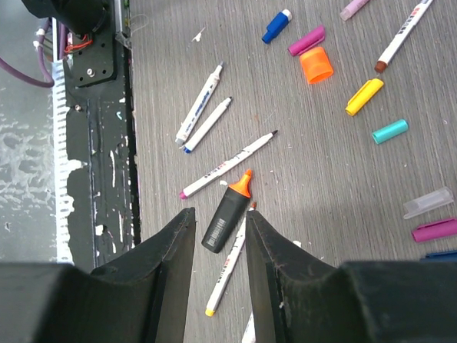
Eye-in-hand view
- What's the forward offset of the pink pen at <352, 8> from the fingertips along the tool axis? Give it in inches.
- approx. 10.1 inches
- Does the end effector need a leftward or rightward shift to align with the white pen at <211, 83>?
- left
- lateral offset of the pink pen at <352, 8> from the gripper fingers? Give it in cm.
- right by 13.7 centimeters
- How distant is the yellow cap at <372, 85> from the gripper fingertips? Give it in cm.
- approx. 24.0 centimeters
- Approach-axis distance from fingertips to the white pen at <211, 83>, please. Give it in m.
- approx. 0.236 meters
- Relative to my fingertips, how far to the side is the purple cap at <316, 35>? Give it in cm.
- right by 10.1 centimeters
